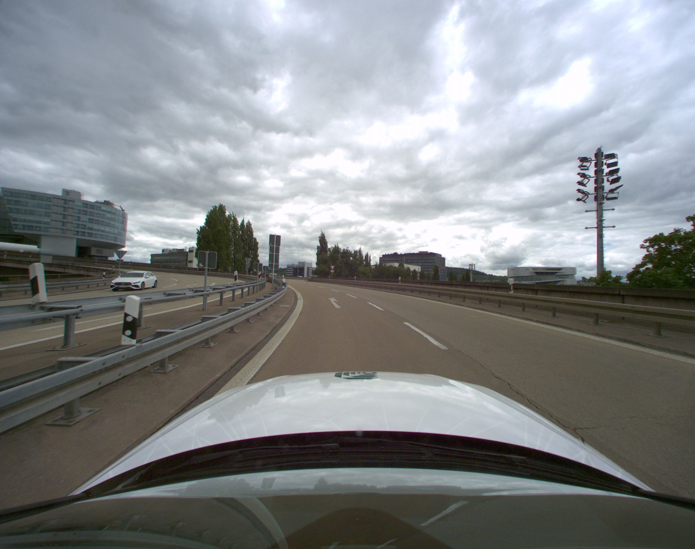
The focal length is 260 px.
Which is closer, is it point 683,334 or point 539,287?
point 683,334

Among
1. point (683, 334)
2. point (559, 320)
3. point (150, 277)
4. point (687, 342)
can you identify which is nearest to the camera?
point (687, 342)

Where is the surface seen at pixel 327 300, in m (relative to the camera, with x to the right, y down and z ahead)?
(-1.50, 1.64, 15.95)

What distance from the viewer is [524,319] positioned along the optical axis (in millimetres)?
8387

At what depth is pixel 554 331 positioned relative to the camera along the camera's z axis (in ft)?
21.9

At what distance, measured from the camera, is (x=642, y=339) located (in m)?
5.47

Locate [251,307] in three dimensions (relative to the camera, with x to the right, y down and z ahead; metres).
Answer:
(-3.10, 1.04, 7.98)

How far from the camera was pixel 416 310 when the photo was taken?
11016 mm

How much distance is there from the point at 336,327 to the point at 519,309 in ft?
25.0

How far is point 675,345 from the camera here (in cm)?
496

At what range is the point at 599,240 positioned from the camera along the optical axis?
2327 centimetres

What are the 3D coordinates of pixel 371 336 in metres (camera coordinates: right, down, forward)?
(0.48, 1.57, 6.49)

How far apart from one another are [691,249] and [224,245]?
63.5 m

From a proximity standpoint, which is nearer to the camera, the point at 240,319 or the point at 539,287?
the point at 240,319

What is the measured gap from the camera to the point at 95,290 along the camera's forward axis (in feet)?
65.6

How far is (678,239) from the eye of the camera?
13769 millimetres

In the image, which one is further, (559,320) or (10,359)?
(559,320)

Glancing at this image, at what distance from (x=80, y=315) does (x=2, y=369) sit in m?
1.00

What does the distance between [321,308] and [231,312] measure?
227 inches

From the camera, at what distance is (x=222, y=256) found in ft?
180

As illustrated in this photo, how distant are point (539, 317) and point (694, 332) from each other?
305cm

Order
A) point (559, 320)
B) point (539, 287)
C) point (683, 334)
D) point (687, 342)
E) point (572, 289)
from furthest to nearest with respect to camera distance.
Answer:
1. point (539, 287)
2. point (572, 289)
3. point (559, 320)
4. point (683, 334)
5. point (687, 342)

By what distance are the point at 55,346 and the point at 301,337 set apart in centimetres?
414
